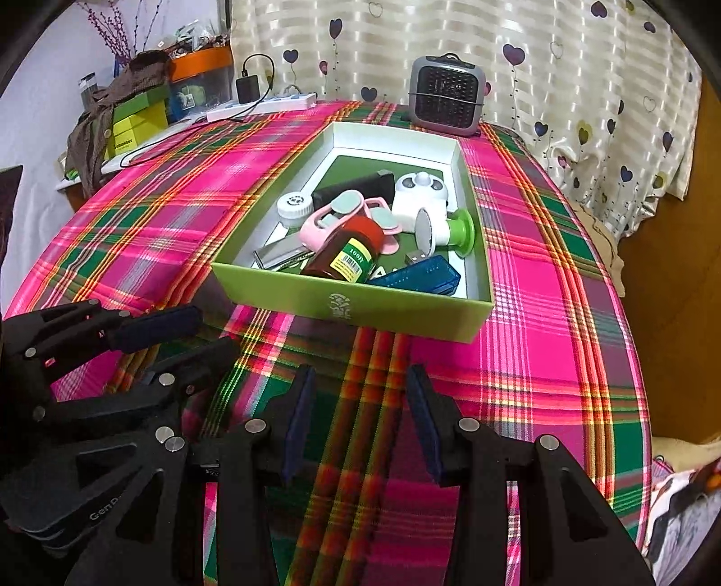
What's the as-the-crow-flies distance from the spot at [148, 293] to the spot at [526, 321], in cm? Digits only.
26.4
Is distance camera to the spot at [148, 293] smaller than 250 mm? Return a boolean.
True
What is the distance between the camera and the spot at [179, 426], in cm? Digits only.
7.8
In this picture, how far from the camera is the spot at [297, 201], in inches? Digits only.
7.5
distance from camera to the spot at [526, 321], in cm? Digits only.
15.4
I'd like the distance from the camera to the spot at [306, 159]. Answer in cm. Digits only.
23.0
